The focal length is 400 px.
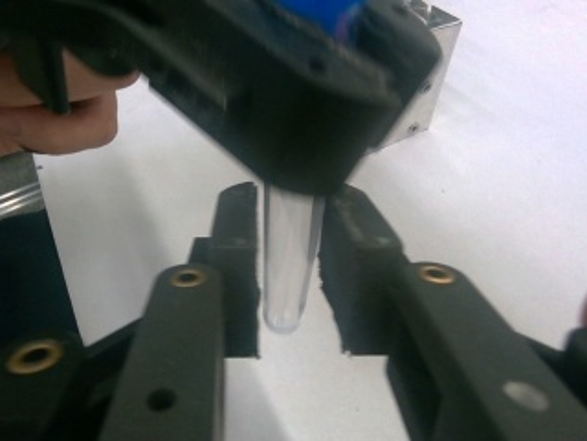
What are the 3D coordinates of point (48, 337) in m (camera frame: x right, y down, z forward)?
(-0.038, 0.018, 0.059)

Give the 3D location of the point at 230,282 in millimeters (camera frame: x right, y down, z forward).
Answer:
(-12, 12, 77)

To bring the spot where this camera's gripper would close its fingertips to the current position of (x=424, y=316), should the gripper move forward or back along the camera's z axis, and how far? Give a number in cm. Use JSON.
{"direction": "back", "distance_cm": 4.7}

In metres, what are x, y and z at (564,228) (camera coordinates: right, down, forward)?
(0.143, 0.004, 0.223)

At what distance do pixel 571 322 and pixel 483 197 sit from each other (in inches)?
3.08

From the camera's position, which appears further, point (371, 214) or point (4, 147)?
point (4, 147)

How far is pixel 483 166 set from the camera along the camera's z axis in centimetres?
25.4

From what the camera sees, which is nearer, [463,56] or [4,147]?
[4,147]

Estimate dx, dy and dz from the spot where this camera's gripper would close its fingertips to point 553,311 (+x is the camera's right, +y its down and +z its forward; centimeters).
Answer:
(12.0, 3.5, 8.0)

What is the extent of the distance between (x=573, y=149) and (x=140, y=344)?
0.290 m

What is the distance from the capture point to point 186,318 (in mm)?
62

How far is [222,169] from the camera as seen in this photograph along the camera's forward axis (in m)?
0.257

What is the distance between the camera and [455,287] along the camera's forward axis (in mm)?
74

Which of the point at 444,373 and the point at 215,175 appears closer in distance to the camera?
the point at 444,373

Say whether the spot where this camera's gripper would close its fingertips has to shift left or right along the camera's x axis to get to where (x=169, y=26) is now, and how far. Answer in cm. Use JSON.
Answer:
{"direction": "left", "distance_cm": 1.8}

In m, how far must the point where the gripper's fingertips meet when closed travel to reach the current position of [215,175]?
0.154

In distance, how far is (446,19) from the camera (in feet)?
0.738

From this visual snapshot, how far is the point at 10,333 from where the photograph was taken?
218 mm

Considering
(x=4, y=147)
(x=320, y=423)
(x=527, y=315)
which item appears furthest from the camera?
(x=527, y=315)

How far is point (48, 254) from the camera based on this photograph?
10.22 inches

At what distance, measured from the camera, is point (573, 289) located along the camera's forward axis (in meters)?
0.200

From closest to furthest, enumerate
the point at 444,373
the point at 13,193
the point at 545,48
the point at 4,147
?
the point at 444,373 → the point at 4,147 → the point at 545,48 → the point at 13,193

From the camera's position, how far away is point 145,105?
0.306m

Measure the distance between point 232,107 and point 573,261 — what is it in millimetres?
213

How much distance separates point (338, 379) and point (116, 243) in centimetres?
14.1

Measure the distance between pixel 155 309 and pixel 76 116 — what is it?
10.3 centimetres

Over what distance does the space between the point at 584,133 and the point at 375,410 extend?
229mm
